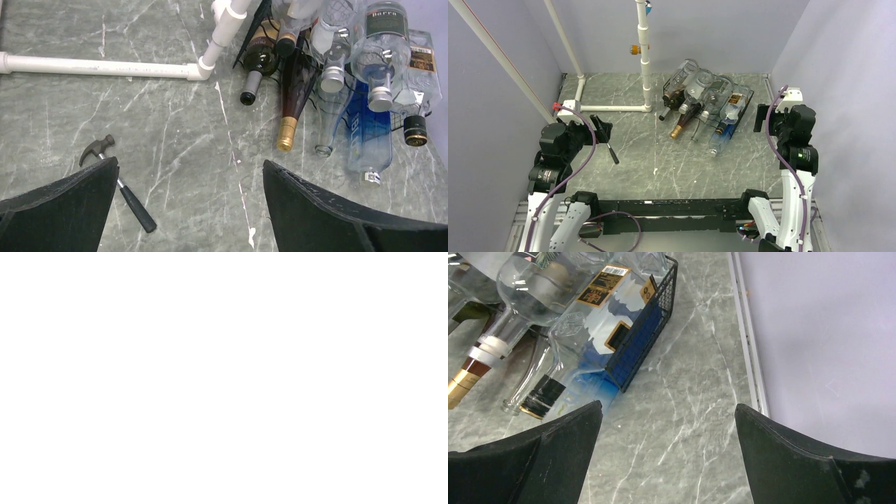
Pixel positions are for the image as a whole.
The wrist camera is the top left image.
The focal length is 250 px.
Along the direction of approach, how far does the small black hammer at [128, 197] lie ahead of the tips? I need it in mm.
87
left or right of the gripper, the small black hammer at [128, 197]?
left
